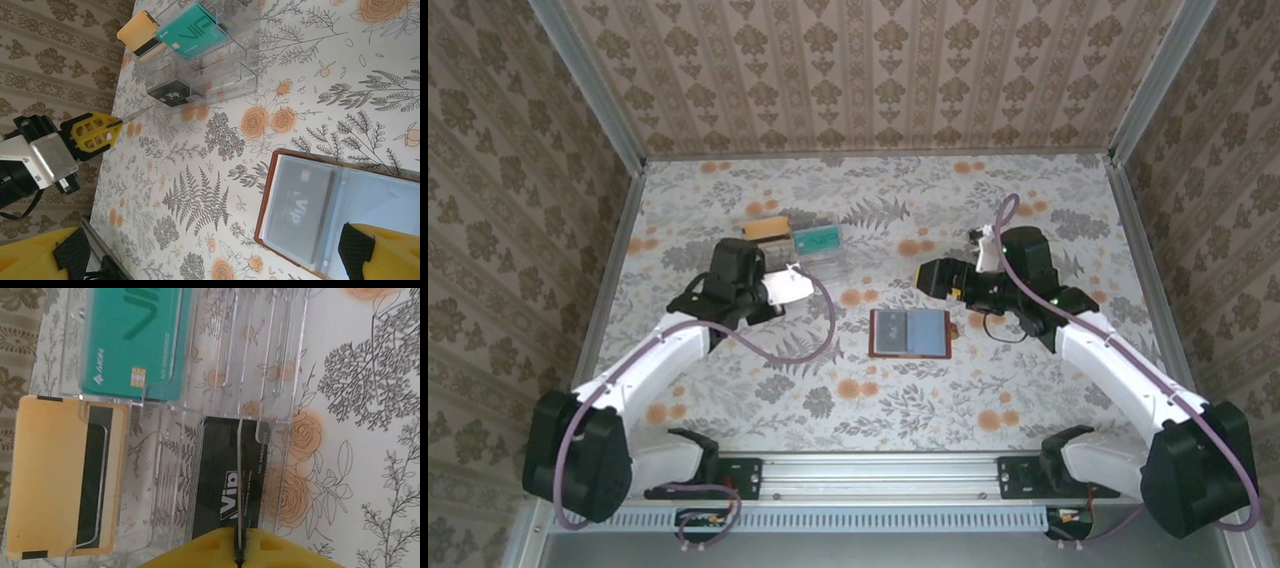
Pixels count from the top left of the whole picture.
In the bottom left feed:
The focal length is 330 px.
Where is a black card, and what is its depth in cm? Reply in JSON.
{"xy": [221, 492], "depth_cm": 19.2}
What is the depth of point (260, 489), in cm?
20.8
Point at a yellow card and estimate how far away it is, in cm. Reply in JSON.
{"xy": [48, 476], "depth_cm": 18.3}
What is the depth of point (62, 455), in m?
0.185
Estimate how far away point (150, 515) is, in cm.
28.6
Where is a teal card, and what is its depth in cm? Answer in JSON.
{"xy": [141, 315], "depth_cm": 18.5}
